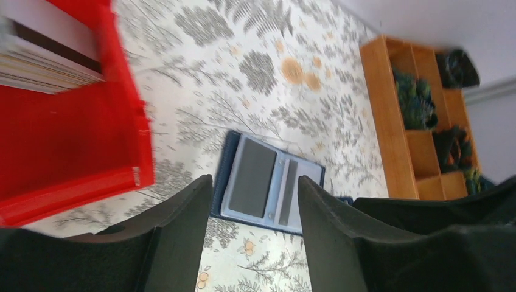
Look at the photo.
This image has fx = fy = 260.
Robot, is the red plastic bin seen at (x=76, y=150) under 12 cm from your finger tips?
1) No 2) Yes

1) No

